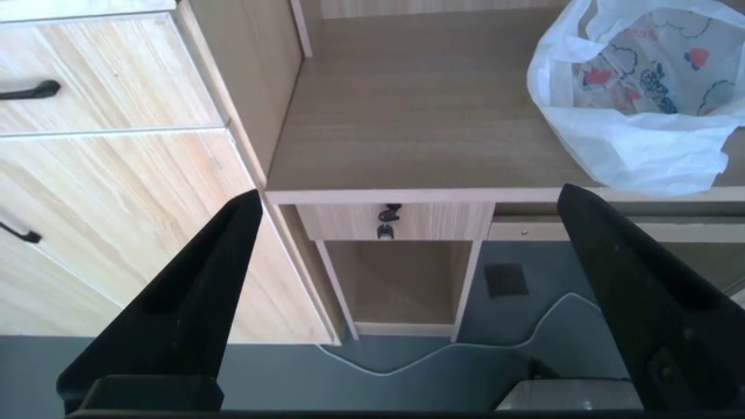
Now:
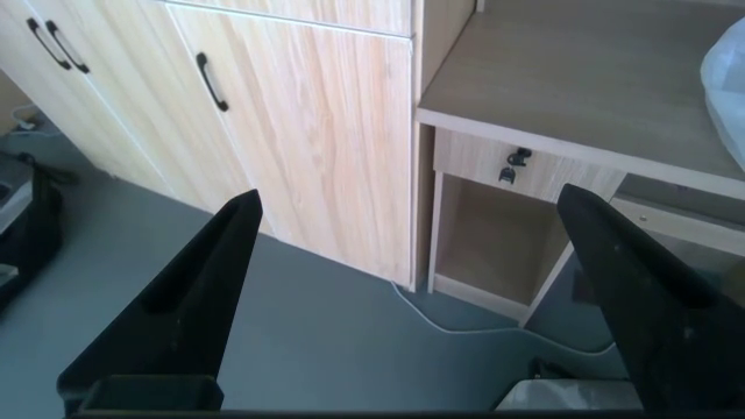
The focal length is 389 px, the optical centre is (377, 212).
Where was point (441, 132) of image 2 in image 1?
[303, 207]
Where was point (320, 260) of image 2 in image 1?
[230, 344]
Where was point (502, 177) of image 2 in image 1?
[380, 234]
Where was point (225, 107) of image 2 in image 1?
[35, 238]
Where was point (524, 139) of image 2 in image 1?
[389, 196]
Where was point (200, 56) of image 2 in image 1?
out of view
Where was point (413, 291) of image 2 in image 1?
[339, 344]
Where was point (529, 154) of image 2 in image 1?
[399, 207]
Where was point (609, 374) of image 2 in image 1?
[541, 359]
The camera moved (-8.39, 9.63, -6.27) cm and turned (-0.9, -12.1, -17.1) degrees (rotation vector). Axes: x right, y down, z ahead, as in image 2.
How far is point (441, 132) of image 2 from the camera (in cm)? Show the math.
In image 1: (303, 207)
Lens distortion: small
Corrected for the turn = (303, 207) rotated by (0.9, 12.1, 17.1) degrees = (390, 192)
Parallax in y = 192 - 132 = 60 px
Pixels from centre = 192 - 212 = -20 px
Depth = (focal length * move down - pixels from centre * move ahead) / parallax = (389 * 9.63 - (-20) * (-6.27)) / 60 = (3746.07 - 125.4) / 60 = 3620.67 / 60 = 60.3 cm
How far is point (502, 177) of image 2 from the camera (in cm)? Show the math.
In image 1: (380, 234)
Lens distortion: small
Corrected for the turn = (380, 234) rotated by (0.9, 12.1, 17.1) degrees = (456, 241)
Parallax in y = 241 - 177 = 64 px
Pixels from centre = 241 - 212 = 29 px
Depth = (focal length * move down - pixels from centre * move ahead) / parallax = (389 * 9.63 - 29 * (-6.27)) / 64 = (3746.07 - (-181.83)) / 64 = 3927.9 / 64 = 61.4 cm
